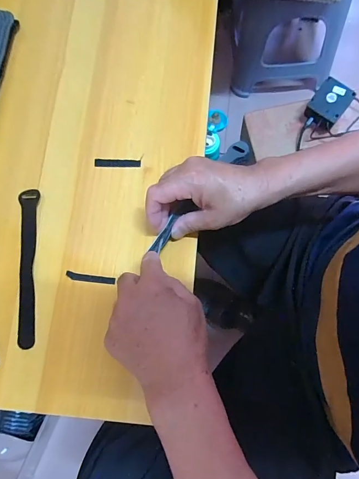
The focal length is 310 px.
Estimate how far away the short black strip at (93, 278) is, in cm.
37.8
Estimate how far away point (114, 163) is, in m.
0.407
